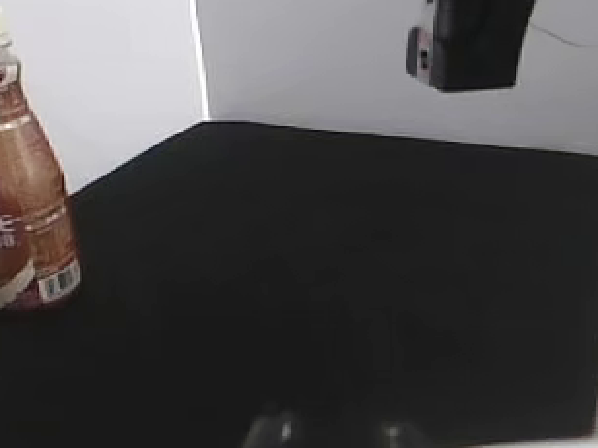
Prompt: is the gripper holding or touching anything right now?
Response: No, nothing is visibly held or touched by the gripper.

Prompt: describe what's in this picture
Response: A brown bottle stands at the left edge of a black surface with pale walls behind it, and a dark object pokes in from the top right.

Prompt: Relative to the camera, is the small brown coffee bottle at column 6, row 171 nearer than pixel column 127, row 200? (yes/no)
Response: yes

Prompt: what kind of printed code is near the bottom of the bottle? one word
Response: Barcode

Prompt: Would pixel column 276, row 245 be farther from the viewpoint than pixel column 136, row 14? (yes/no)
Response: no

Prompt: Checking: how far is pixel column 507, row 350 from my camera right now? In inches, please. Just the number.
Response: 17.9

